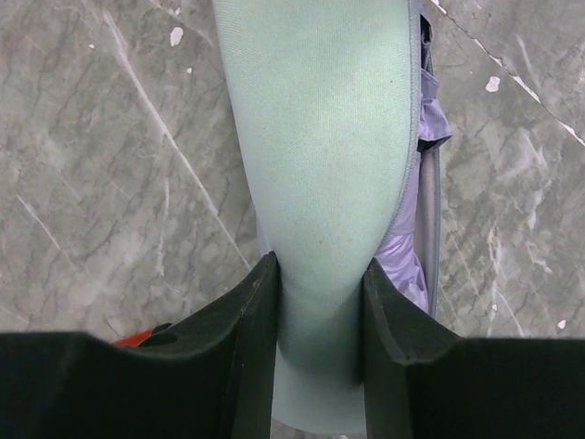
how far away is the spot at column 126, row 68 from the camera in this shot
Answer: 188 millimeters
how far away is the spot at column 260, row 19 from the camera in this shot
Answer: 129 millimeters
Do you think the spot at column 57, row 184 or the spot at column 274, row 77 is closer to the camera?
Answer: the spot at column 274, row 77
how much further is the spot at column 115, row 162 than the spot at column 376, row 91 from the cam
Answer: 73 millimeters
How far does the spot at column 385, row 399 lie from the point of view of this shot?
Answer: 79 millimeters
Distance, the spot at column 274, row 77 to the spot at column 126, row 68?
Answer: 93 millimeters
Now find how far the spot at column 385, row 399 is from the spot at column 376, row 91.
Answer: 88 millimeters
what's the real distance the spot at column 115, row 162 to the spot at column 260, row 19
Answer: 105 millimeters
